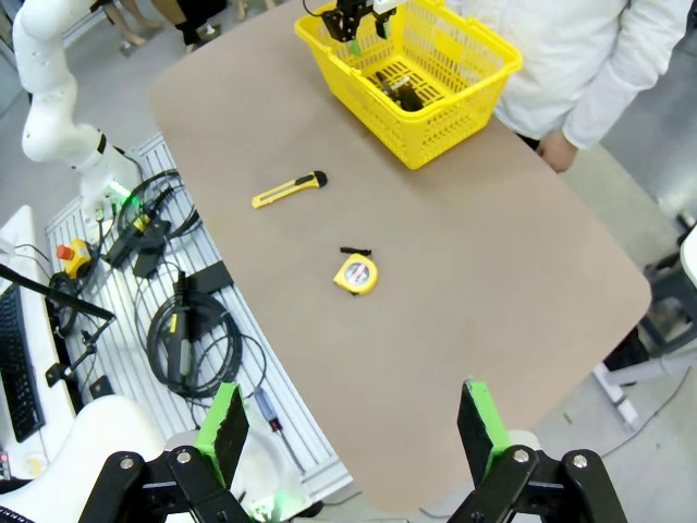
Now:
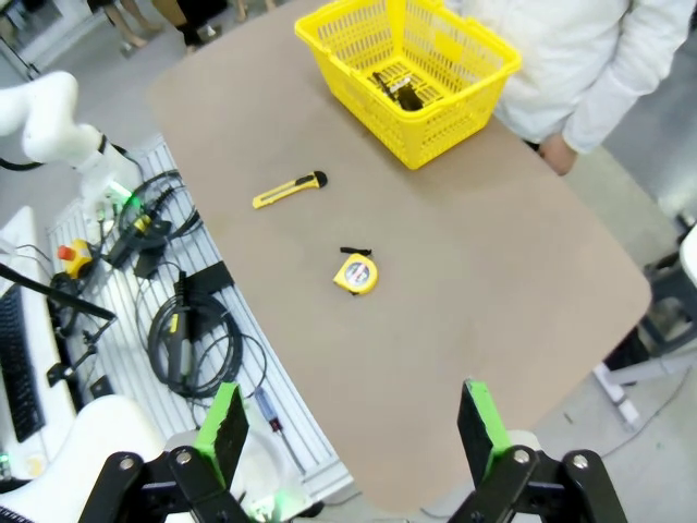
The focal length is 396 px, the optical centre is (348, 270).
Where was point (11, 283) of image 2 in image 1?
[9, 283]
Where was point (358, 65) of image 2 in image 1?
[358, 65]
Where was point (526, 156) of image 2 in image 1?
[526, 154]
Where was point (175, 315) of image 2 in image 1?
[175, 315]
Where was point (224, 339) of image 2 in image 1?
[224, 339]
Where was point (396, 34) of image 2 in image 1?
[397, 33]
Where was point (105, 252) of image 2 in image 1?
[104, 251]
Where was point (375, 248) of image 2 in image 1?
[374, 248]
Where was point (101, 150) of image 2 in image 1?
[101, 150]
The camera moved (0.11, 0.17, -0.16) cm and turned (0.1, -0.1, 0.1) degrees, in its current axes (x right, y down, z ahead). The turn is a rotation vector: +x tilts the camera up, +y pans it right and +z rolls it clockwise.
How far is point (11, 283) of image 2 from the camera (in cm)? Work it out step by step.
In image 1: (9, 283)
Lens distortion: too large to triangulate
Estimated depth ≈ 84.3 cm
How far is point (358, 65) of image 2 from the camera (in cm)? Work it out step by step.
In image 1: (358, 65)
Lens distortion: too large to triangulate
Estimated depth ≈ 77.4 cm
